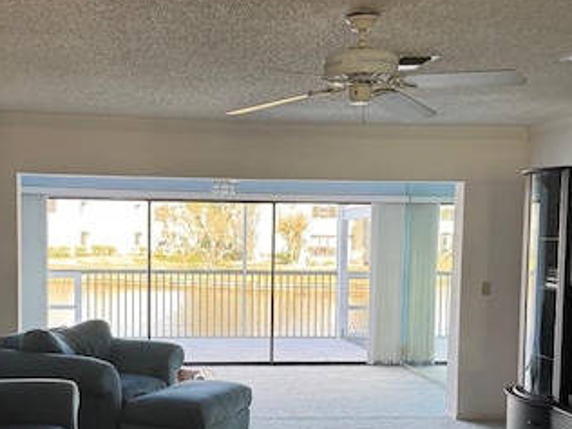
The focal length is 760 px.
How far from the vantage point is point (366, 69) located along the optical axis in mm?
2955

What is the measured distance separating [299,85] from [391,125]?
1.68 meters

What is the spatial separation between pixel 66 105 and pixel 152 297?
4225mm

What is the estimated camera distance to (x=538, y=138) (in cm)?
611

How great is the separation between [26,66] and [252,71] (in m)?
1.17

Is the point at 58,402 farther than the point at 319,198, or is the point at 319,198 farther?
the point at 319,198

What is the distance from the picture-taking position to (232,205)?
9045mm

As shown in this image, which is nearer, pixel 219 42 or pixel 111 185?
pixel 219 42

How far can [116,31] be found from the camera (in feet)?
10.7

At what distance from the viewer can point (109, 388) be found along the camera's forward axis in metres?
4.64

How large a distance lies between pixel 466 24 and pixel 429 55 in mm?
513

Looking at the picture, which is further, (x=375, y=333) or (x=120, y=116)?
(x=375, y=333)

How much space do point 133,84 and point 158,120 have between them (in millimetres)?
1312

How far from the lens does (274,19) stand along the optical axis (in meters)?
3.09

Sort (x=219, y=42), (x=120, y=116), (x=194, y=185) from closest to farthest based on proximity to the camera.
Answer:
1. (x=219, y=42)
2. (x=120, y=116)
3. (x=194, y=185)

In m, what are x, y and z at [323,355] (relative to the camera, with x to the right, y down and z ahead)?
(0.43, 1.67, 8.86)

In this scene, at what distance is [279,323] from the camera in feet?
31.0

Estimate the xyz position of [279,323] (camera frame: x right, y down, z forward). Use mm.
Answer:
(-84, 1369, 9440)

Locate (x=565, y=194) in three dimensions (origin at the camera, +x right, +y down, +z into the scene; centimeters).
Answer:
(167, -11, 473)

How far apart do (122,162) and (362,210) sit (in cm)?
432

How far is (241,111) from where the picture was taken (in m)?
3.75

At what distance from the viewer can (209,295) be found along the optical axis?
920 centimetres

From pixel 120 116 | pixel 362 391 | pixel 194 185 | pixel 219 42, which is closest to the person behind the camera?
pixel 219 42
